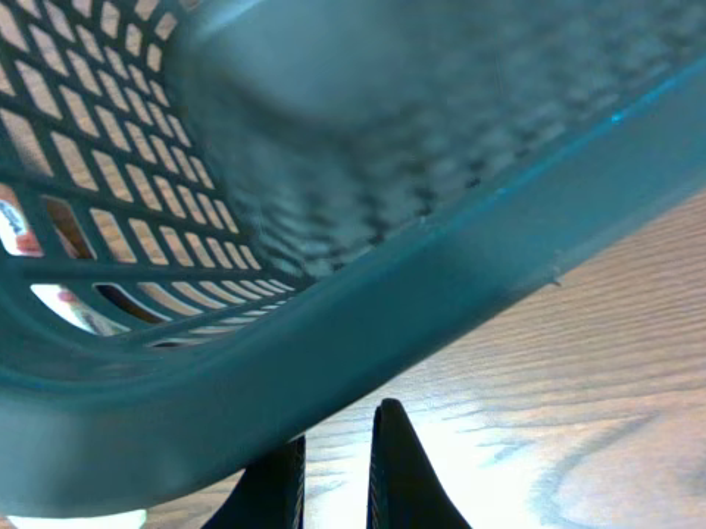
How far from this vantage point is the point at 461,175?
1.047 feet

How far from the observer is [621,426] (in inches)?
12.73

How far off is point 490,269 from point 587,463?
304mm

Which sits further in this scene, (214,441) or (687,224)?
(687,224)

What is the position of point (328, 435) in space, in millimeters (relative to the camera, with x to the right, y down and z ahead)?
(-18, 121, 336)

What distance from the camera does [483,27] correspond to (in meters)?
0.329

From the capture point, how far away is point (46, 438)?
69mm

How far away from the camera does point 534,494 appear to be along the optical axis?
32.2cm

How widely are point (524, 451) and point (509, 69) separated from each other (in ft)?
0.831

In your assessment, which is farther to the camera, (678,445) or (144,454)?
(678,445)

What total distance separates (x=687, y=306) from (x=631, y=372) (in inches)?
2.21

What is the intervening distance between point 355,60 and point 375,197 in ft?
0.322

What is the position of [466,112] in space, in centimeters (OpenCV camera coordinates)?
(7.5, -10.1, 32.4)

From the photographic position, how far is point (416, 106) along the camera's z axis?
0.326m

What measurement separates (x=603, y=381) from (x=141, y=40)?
1.274 ft

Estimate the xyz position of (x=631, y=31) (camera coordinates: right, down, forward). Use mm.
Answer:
(178, -150, 322)

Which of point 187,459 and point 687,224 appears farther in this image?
point 687,224

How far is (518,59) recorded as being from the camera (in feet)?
1.067

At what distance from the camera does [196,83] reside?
332mm

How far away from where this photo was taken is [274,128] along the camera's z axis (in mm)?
329

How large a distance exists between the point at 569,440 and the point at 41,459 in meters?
0.329
